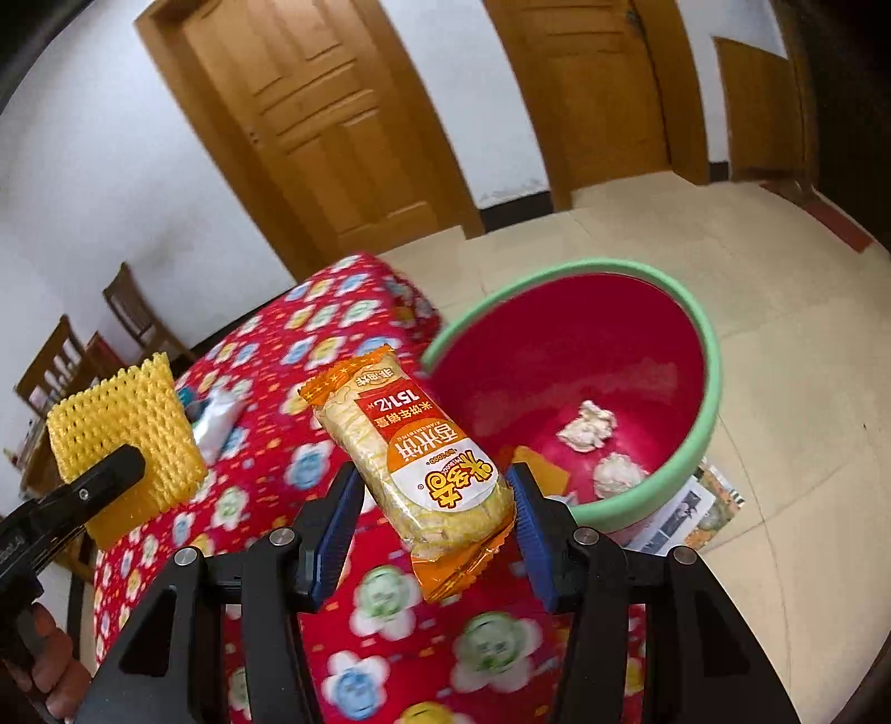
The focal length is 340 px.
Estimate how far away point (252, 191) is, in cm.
127.6
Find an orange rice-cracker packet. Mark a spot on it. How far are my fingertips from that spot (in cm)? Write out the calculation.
Where the fingertips would meet: pixel (440, 476), depth ≈ 12.9 cm
Orange rice-cracker packet: pixel (437, 488), depth ≈ 10.1 cm
Forward = object depth − fingertip depth = 10.1 − 12.9 = -2.8 cm
Right of the fingertips ≈ -0.1 cm
Down from the fingertips ≈ -0.4 cm
Total distance = √(forward² + right² + down²) = √((-2.8)² + (-0.1)² + (-0.4)²) = 2.8 cm
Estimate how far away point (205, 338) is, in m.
1.848
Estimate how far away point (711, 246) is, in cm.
93.0
